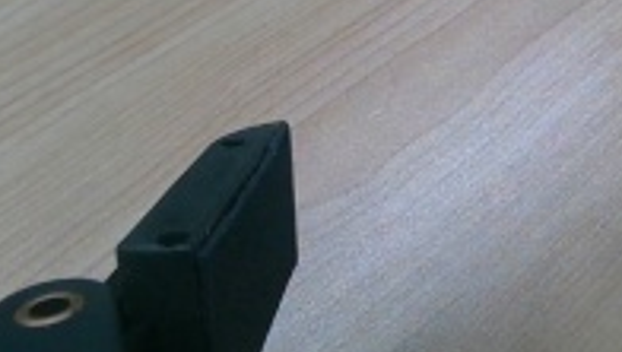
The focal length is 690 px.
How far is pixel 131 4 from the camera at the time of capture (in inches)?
7.40

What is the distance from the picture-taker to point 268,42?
0.173 meters

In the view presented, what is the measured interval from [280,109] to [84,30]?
0.060m

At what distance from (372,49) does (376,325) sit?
7.0cm

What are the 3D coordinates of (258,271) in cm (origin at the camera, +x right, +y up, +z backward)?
(-0.6, -1.2, -8.8)

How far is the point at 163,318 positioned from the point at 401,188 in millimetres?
79

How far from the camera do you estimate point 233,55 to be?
0.567ft

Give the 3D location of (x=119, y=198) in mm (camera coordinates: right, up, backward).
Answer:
(-39, -4, -154)

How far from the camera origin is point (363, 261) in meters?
0.137

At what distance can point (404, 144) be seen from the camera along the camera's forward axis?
0.150 meters

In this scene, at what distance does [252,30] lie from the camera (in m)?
0.177

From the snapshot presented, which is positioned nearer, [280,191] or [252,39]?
[280,191]

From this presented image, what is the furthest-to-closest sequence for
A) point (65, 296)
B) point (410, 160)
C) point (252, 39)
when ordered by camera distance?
point (252, 39), point (410, 160), point (65, 296)

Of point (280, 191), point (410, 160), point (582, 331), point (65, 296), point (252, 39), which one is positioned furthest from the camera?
point (252, 39)

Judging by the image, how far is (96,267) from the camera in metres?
0.145

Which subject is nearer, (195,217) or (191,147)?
(195,217)

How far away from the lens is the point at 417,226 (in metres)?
0.139

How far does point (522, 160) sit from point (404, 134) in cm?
2.6

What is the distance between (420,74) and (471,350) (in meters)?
0.067

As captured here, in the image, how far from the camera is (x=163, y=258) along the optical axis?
0.234 feet

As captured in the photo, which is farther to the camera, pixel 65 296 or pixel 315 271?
pixel 315 271

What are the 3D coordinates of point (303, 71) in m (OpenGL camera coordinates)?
(-0.001, 0.025, -0.166)
